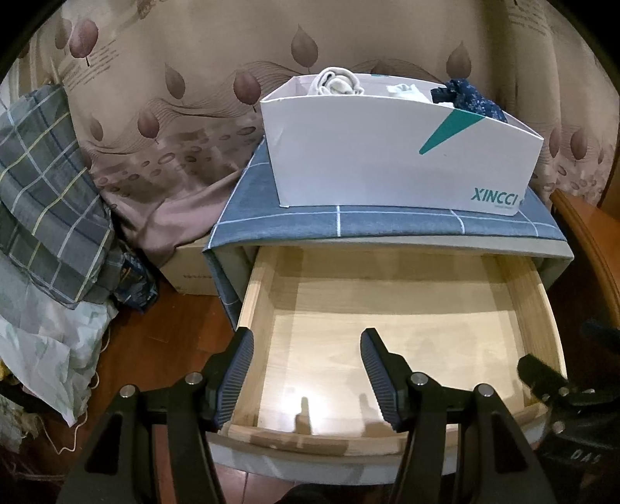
Looking from the camera, how much further away is the cardboard box located at <190, 271> than the beige curtain located at <186, 97>?
(1) 157 millimeters (2) 272 millimeters

2

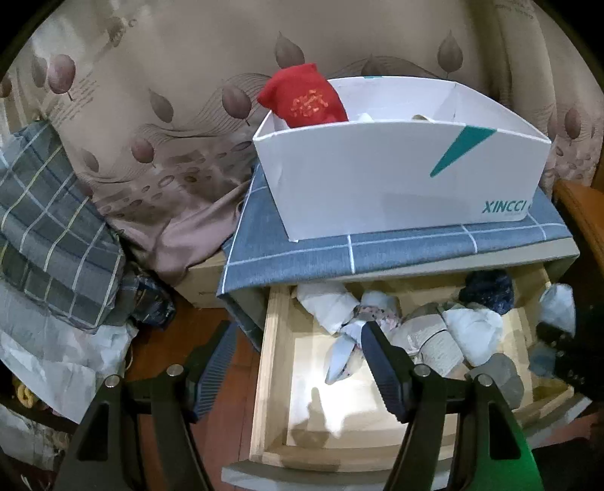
Looking from the camera, how much further away is the blue checked cloth located at <377, 249> than the spot at <412, 380>?
(1) 132 millimeters (2) 69 millimeters (3) 250 millimeters

1

